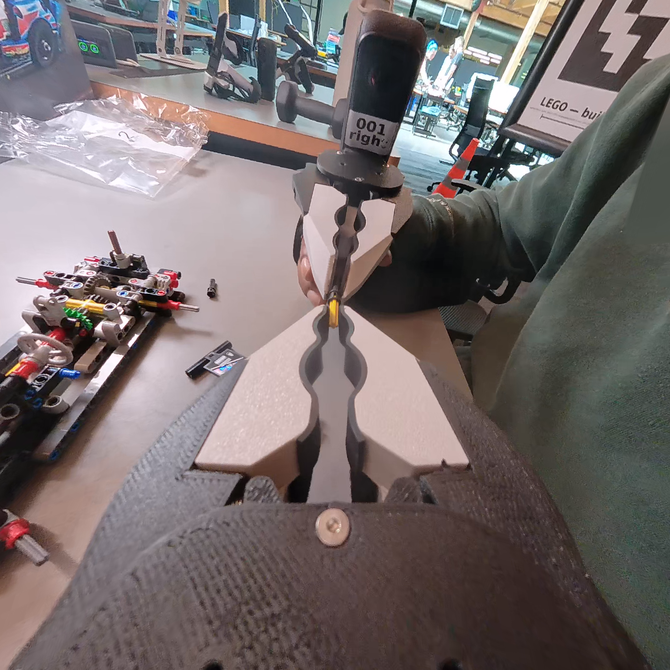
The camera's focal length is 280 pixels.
How far are the spot at [239, 147] and the spot at [407, 90] from each other (inches)? Just the number.
Answer:
19.5
How far are the spot at [142, 121] and the spot at [587, 116] from each other (inches)? Just the number.
Answer:
28.2
How far are the spot at [653, 557] and the spot at [471, 110] from each other (inches)? Just the number.
Answer:
146.1
What is the distance between the camera and the spot at [653, 557] (inches)? Just the number.
Answer:
5.1
Quick sanity check: the spot at [587, 116] more than 40 inches out from the camera?
Answer:
nope
